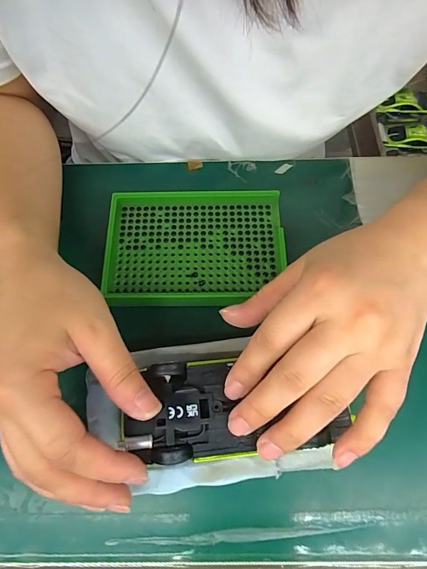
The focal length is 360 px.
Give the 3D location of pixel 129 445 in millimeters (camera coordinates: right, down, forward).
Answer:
(-46, 87, 201)

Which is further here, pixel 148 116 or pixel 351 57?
pixel 148 116

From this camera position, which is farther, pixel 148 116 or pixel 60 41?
pixel 148 116

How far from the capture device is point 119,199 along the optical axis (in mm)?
292

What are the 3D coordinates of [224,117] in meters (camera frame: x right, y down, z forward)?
(0.009, -0.127, 0.262)

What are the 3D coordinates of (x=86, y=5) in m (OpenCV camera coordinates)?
(-0.076, -0.166, 0.200)

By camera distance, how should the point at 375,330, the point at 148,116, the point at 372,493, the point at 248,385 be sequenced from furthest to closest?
1. the point at 148,116
2. the point at 372,493
3. the point at 248,385
4. the point at 375,330

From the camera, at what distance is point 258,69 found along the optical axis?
0.759 ft

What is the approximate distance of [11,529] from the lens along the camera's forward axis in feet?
0.760

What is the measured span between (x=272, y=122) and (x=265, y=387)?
0.193 meters

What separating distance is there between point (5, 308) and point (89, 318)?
0.043 m

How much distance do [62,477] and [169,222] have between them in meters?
0.187

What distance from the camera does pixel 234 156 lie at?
0.311 meters

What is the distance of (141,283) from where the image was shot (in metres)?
0.276

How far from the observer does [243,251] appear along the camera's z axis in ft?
0.929

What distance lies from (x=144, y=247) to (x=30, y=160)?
10.6cm

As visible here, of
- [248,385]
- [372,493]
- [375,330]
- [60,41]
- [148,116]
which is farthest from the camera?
[148,116]

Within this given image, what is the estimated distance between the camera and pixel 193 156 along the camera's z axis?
1.046 ft

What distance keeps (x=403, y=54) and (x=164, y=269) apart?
227 millimetres

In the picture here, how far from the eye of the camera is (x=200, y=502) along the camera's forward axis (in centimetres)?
24.3

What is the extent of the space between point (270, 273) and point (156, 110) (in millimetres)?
153

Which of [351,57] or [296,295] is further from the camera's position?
[351,57]

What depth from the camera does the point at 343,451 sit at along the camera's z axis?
0.607 feet
